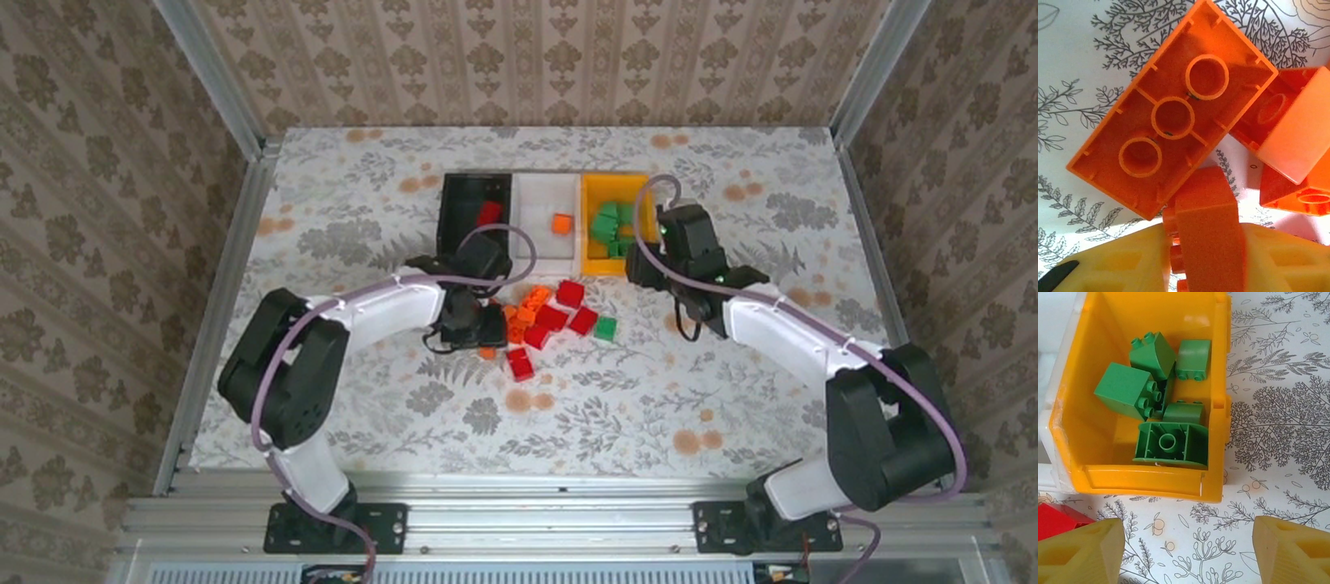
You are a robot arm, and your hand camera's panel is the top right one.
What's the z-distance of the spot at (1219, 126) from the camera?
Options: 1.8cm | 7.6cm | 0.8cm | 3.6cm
7.6cm
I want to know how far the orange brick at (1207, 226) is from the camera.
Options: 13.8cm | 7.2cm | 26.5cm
7.2cm
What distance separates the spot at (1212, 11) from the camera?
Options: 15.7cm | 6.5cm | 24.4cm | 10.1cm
6.5cm
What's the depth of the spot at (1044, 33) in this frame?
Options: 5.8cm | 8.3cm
8.3cm
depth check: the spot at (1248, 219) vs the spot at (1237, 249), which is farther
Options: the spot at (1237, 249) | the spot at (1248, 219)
the spot at (1248, 219)
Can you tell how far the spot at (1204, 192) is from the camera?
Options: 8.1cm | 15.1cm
8.1cm
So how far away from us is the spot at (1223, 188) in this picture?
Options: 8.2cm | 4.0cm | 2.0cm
8.2cm
